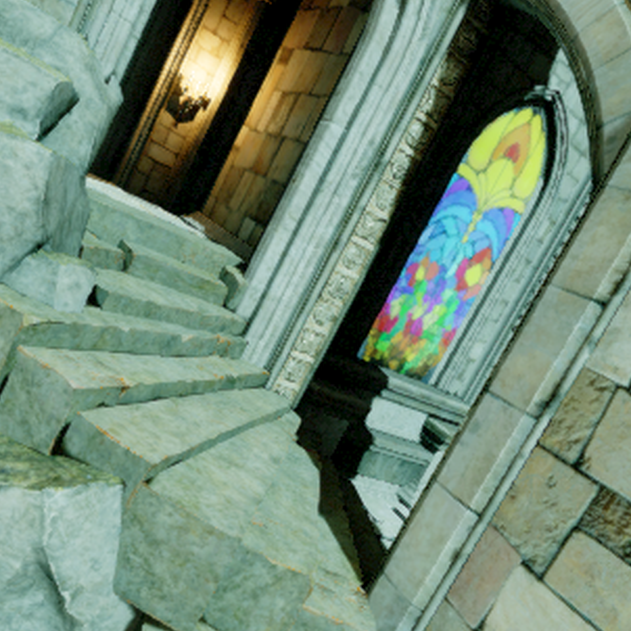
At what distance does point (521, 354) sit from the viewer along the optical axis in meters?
5.46

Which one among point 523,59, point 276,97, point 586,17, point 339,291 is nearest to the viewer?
point 586,17

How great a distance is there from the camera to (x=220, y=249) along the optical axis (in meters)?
8.68

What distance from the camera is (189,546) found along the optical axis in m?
4.67

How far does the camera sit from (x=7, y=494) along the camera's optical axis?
424 cm

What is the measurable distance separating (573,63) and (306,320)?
12.5ft

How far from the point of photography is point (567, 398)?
16.9 feet

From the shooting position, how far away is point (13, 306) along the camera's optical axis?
16.1 ft

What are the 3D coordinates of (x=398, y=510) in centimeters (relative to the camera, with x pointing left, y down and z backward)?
(-108, 270, -945)

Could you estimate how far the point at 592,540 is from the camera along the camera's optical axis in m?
4.70

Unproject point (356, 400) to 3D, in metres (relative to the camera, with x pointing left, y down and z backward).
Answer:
(-0.48, 1.11, -8.88)

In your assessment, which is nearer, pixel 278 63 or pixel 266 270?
pixel 266 270

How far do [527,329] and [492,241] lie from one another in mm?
6588

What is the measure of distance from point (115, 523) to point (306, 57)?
8920 mm

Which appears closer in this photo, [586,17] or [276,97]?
[586,17]

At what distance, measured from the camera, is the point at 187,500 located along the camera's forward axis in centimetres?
473

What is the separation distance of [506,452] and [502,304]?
564cm

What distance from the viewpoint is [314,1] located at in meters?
11.7

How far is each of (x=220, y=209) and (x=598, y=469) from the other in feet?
28.0

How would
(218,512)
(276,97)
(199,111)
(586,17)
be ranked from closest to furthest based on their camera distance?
(218,512)
(586,17)
(276,97)
(199,111)

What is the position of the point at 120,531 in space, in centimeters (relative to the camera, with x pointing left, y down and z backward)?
(142, 155, -466)

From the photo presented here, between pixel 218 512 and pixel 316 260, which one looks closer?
pixel 218 512

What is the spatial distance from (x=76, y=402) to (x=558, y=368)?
359 centimetres
